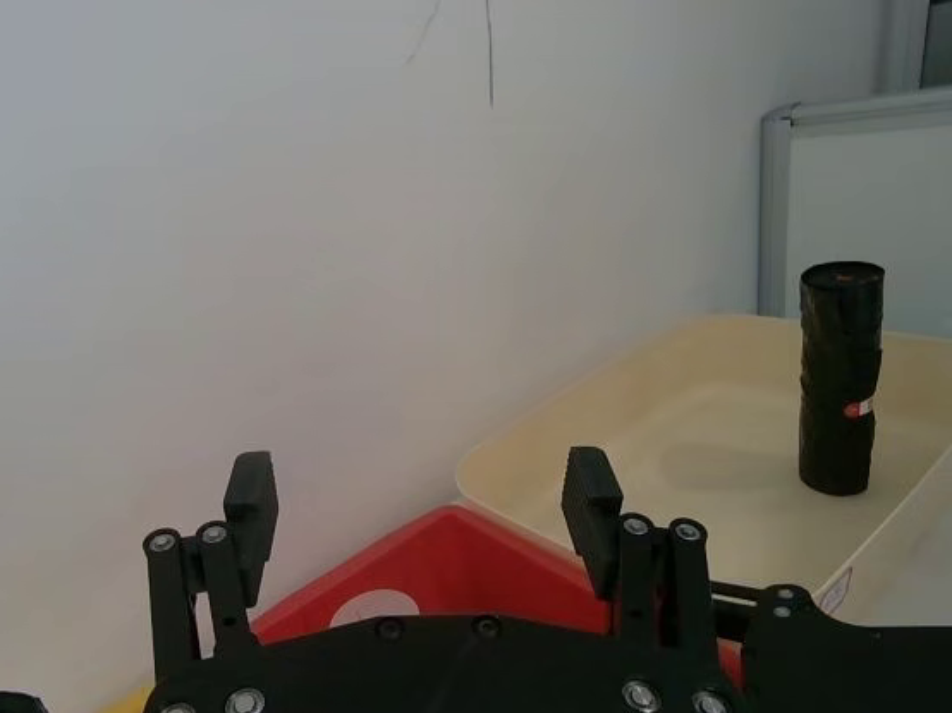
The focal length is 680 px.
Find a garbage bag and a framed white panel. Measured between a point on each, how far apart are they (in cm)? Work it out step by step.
Garbage bag: pixel (842, 380), depth ~ 42.9 cm
Framed white panel: pixel (866, 189), depth ~ 68.9 cm
Gap in the image plane ~ 28.3 cm
Depth gap = 68.9 - 42.9 = 26.0 cm
Distance = sqrt(gap in the image plane**2 + depth gap**2) = sqrt(28.3**2 + 26.0**2) = 38.4 cm
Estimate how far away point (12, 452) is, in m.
0.370
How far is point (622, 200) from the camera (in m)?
0.611
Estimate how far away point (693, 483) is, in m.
0.531
